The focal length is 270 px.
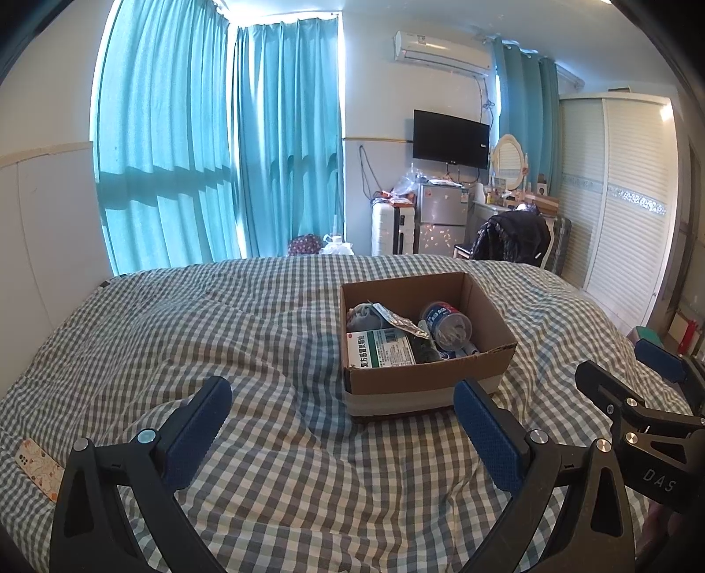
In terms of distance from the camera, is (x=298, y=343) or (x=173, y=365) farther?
(x=298, y=343)

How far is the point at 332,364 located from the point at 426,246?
172.1 cm

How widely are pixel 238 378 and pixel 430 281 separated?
1.066 feet

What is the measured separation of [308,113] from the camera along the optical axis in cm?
161.2

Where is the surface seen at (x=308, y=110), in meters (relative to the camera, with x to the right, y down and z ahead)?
(-0.269, -1.367, 1.601)

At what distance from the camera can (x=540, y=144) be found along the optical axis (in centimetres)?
165.7

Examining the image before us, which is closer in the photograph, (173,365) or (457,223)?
(173,365)

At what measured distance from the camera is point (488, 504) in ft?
0.645

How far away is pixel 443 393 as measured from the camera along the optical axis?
0.298 meters

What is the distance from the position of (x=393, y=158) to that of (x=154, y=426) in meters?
2.145

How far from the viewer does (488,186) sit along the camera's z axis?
5.820 feet

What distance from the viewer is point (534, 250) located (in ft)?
3.819

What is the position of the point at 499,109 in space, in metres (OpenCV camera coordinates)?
(1.306, -1.617, 1.594)

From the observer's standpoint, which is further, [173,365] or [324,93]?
[324,93]

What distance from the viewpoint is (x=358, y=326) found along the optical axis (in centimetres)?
35.1

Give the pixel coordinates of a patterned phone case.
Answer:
(38,467)

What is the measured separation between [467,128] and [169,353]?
2.384 metres

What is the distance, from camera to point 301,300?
1.726ft

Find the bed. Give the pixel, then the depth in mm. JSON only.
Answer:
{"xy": [198, 318], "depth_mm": 420}
